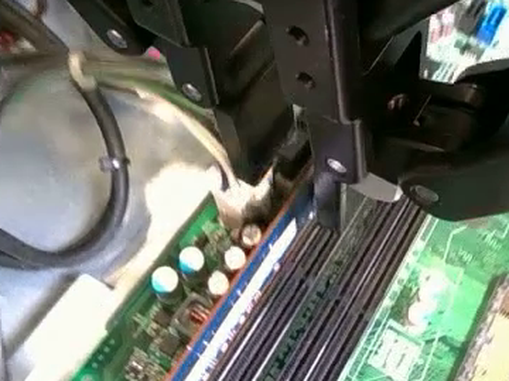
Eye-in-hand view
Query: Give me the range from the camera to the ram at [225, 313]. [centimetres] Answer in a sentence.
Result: It's roughly 14.8 centimeters from the lens.
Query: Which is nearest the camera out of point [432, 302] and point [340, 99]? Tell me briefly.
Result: Point [340, 99], by the look of it.
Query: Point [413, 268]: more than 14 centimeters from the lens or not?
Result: yes
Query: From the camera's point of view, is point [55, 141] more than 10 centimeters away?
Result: yes
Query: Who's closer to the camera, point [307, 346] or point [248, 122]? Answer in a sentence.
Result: I'd say point [248, 122].
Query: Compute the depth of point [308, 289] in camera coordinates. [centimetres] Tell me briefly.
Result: Approximately 17.3 centimeters.
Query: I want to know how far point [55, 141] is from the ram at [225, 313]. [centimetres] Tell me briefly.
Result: Just about 11.3 centimeters.
